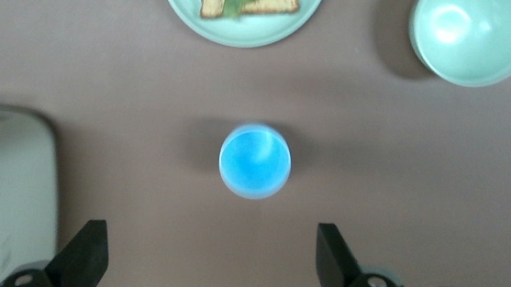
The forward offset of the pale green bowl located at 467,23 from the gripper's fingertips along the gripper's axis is 27.8 cm.
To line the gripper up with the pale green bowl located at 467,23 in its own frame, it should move 29.2 cm right and 14.1 cm up.
